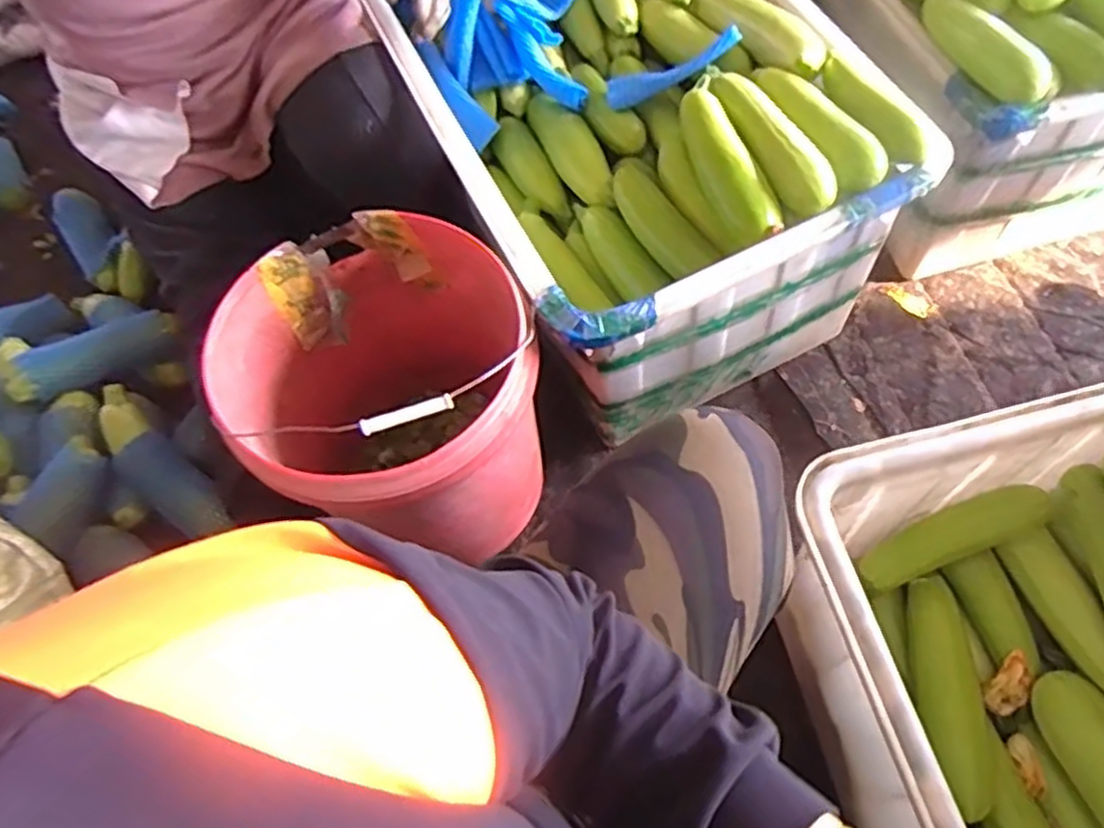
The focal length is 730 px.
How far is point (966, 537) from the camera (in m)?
0.758
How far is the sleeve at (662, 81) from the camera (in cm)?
89.9
